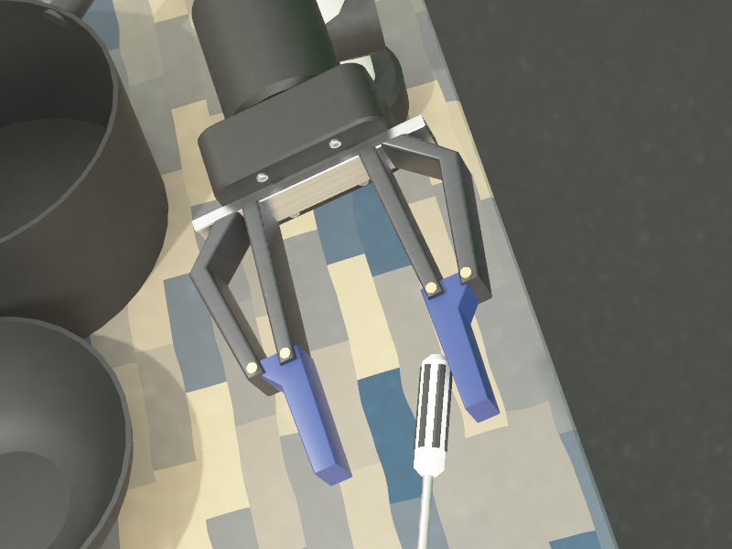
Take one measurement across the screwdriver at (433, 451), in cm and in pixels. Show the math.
Actual span ~ 1.2 cm
Endpoints: (414, 450), (445, 452)
Apparent span = sqrt((445 - 414)**2 + (452 - 450)**2) = 31 px
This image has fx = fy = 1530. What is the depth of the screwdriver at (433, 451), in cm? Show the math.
Distance = focal length * actual span / apparent span = 1530 * 1.2 / 31 = 59.2 cm
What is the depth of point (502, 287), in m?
0.898
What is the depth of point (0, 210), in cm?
99.3
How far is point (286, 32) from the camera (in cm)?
65.9
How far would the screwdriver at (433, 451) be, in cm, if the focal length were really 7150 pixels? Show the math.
Distance = focal length * actual span / apparent span = 7150 * 1.2 / 31 = 276.8 cm
